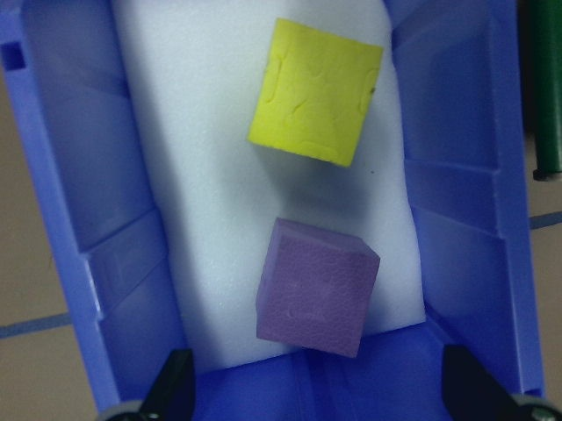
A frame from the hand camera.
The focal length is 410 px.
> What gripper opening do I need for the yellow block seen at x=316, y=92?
0.056 meters.
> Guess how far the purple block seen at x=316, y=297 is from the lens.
0.228 meters.
